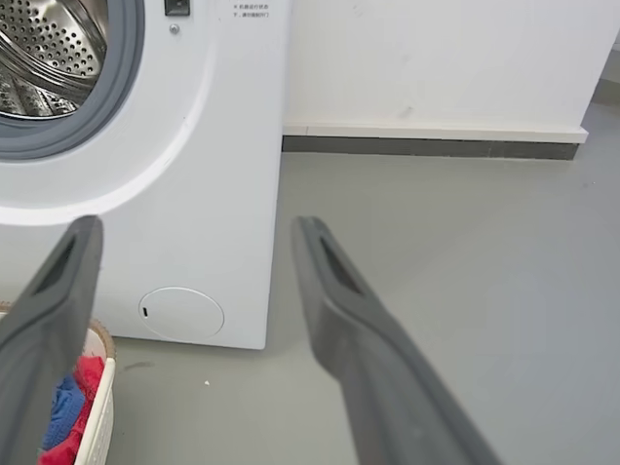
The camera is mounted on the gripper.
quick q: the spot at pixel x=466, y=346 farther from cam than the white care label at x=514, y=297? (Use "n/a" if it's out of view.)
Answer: n/a
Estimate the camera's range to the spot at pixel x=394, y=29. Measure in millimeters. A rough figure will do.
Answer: 989
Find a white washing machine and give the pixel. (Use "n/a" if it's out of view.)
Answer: x=202, y=177
